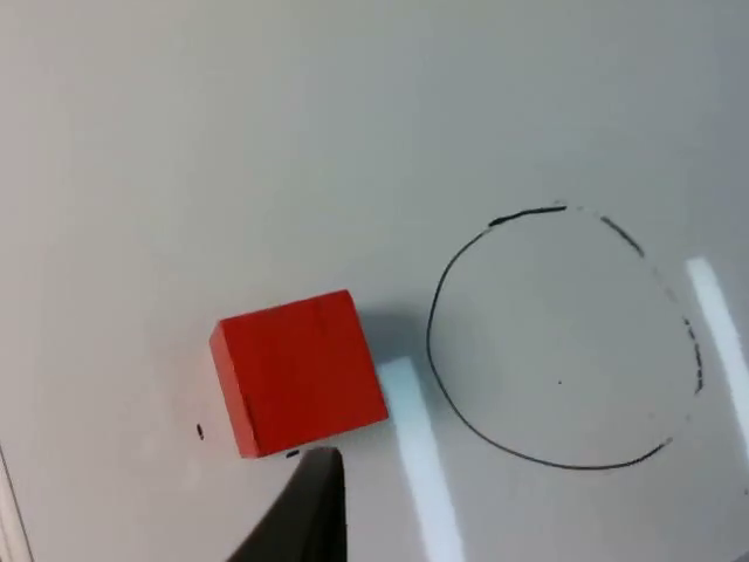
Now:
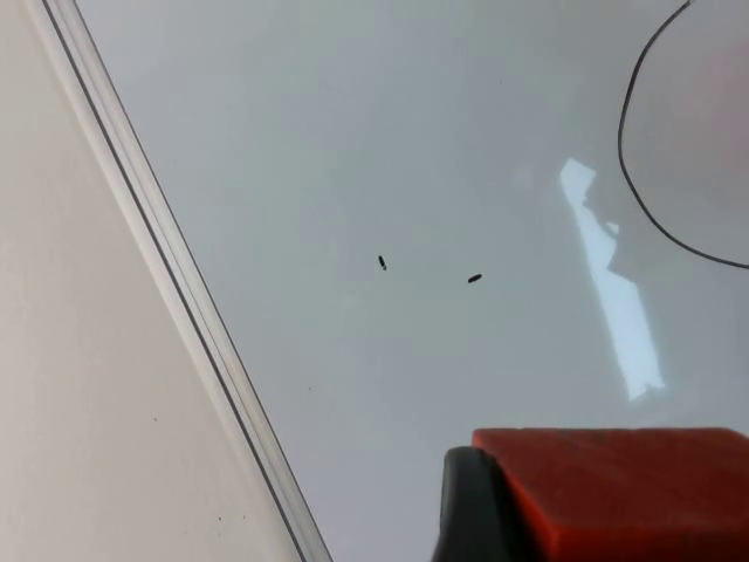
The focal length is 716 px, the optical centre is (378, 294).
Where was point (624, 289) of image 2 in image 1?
[429, 478]
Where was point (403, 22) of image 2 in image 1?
[241, 213]
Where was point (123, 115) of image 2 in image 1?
out of view
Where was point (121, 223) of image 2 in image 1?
out of view
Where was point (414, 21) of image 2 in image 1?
[252, 213]
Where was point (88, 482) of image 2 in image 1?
out of view
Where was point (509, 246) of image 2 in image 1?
hidden
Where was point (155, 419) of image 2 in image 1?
out of view
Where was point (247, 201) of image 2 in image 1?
[56, 361]
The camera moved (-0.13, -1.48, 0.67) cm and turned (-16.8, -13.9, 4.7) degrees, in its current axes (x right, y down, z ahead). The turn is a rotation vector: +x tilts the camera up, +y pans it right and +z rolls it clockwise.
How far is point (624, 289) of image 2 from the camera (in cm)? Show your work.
Same point in image 1: (429, 478)
Lens distortion: small
Without the rotation = (429, 478) rotated by (16.8, 13.9, -4.7) degrees = (614, 255)
Disparity in y = 255 - 289 = -34 px
Pixels from centre = 255 - 294 = -39 px
Depth = (focal length * move down - pixels from centre * move ahead) / disparity = (716 * (-1.48) - (-39) * 0.67) / (-34) = (-1059.68 - (-26.13)) / (-34) = -1033.55 / (-34) = 30.4 cm
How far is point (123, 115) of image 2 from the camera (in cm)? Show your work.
Same point in image 1: out of view, so can't triangulate
Estimated depth ~ 28.7 cm
